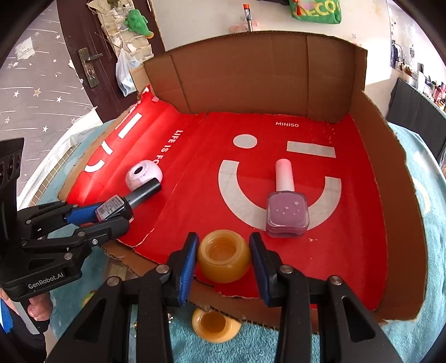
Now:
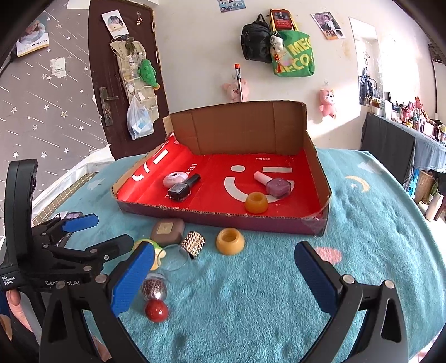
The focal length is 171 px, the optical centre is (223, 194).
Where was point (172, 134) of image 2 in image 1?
[145, 90]
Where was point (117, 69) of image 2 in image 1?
[99, 26]
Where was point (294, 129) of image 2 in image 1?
[340, 83]
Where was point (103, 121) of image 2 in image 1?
[87, 83]
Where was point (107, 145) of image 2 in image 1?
[93, 109]
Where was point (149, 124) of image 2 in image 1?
hidden
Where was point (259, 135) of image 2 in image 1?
[281, 85]
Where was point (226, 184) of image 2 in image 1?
[222, 176]
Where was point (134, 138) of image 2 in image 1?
[125, 94]
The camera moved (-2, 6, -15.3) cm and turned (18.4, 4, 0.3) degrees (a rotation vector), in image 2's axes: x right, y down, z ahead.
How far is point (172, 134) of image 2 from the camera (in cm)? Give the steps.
In image 1: (145, 90)
Lens distortion: too large to triangulate
Estimated depth: about 43.3 cm
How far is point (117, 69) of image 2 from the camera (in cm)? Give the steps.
In image 1: (99, 26)
Lens distortion: too large to triangulate
Estimated depth: about 74.7 cm
